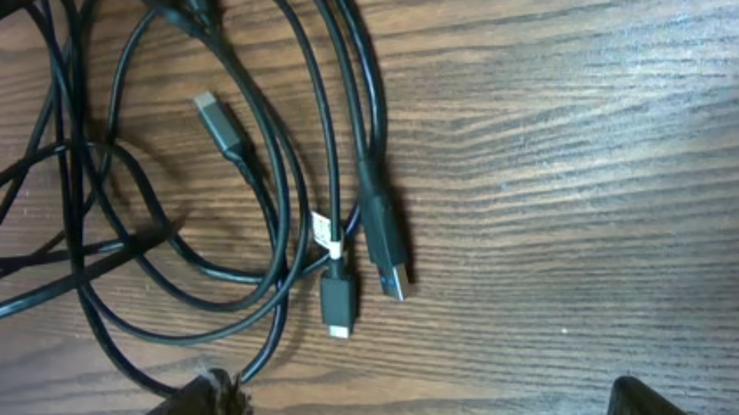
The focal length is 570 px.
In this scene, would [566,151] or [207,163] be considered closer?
[566,151]

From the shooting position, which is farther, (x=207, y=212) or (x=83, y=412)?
(x=83, y=412)

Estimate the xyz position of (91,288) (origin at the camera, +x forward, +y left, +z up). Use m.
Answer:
(0.304, 0.139, -0.041)

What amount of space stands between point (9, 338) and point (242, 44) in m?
0.249

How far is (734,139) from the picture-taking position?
0.140m

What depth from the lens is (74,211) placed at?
280 millimetres

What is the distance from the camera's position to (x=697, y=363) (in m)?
0.154

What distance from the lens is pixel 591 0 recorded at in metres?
0.154

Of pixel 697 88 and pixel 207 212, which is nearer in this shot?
pixel 697 88

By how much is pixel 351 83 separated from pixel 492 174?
59 millimetres

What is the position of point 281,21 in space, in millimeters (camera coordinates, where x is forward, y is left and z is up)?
(215, 32, 69)

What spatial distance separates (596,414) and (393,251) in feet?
0.273

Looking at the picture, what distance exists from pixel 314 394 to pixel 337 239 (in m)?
0.071

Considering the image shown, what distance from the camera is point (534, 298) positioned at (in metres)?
0.177

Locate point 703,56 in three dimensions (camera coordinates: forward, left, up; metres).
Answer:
(0.141, -0.089, 0.040)

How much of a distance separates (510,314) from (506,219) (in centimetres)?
3.1

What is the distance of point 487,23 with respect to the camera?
0.172m

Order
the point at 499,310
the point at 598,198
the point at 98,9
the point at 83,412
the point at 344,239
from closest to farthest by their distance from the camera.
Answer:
the point at 598,198 < the point at 499,310 < the point at 344,239 < the point at 98,9 < the point at 83,412

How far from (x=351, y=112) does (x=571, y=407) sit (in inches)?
4.81

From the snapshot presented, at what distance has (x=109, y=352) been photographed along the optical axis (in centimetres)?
27.6

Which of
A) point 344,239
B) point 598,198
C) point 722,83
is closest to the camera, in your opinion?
point 722,83

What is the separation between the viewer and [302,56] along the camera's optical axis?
212 mm

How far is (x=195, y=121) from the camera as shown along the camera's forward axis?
24.7 cm
